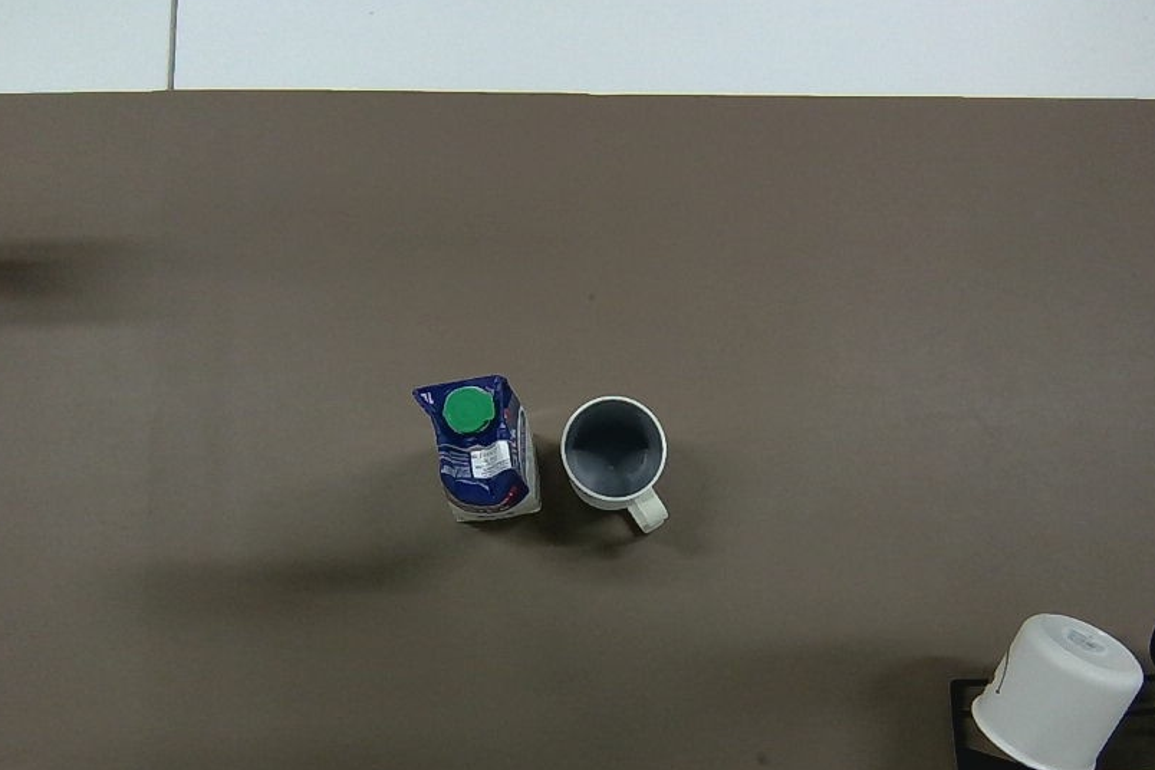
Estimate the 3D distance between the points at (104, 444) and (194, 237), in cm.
20.1
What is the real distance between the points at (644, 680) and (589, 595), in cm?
8.6
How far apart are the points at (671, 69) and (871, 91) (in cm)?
18.3
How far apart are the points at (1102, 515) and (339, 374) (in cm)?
67.6
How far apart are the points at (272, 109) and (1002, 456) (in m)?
0.72
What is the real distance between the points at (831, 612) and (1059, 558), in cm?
20.3
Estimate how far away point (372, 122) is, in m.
0.89
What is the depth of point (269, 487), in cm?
86.0
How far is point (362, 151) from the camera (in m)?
0.89
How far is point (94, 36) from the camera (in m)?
0.91
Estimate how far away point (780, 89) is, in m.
0.90
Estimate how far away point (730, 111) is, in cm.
89.1
